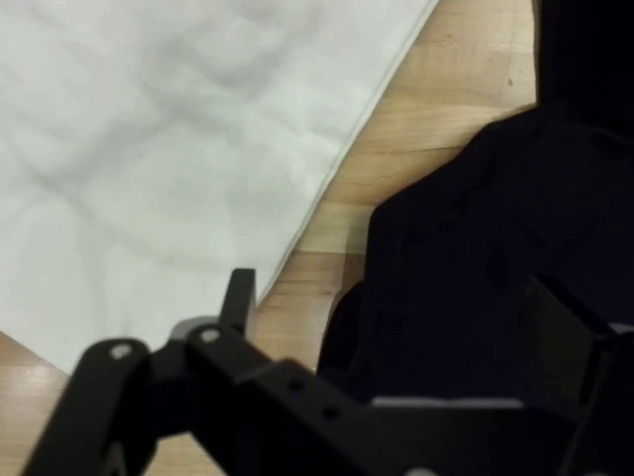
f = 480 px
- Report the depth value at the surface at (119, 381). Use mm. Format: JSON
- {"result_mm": 94}
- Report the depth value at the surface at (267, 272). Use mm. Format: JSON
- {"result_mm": 250}
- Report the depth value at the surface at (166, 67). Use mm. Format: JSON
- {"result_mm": 226}
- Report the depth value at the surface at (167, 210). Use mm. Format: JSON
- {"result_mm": 242}
